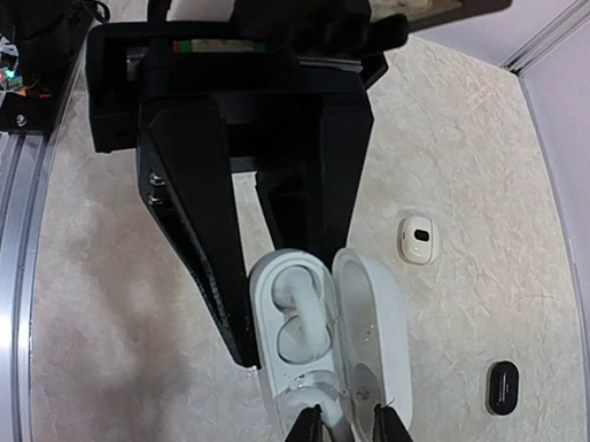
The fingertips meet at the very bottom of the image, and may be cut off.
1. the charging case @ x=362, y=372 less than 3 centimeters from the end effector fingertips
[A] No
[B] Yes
[B] Yes
